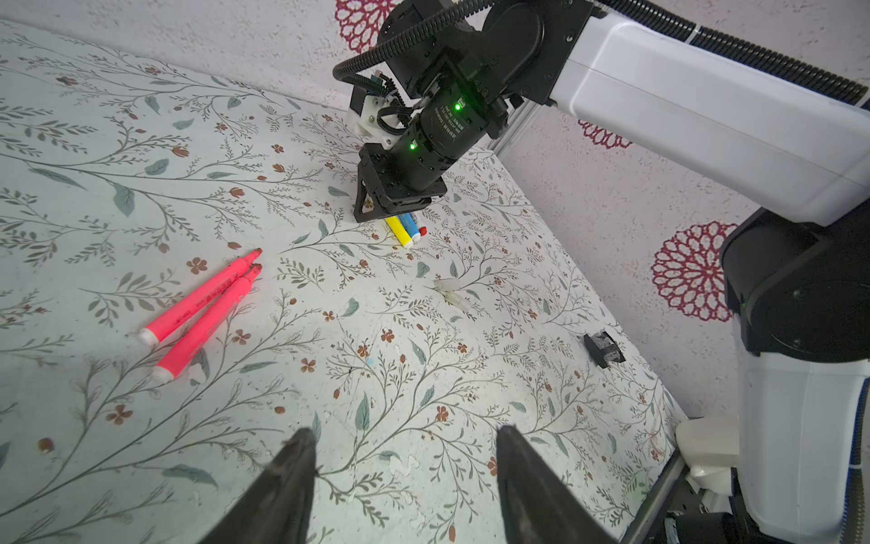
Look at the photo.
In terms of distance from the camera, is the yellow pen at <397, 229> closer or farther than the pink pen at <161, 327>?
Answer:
farther
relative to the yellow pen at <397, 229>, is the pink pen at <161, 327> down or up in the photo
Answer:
down
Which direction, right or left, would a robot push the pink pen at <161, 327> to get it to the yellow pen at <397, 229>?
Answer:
right
